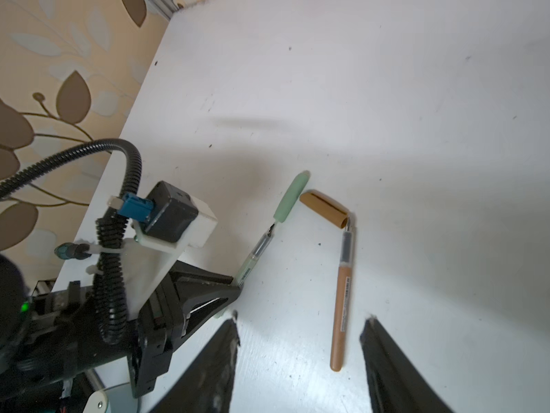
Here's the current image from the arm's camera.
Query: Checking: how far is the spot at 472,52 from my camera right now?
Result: Somewhere near 0.195 m.
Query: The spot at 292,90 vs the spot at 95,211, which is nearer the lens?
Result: Should be the spot at 292,90.
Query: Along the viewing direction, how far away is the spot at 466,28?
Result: Depth: 0.203 m.
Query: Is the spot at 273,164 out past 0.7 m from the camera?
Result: No.
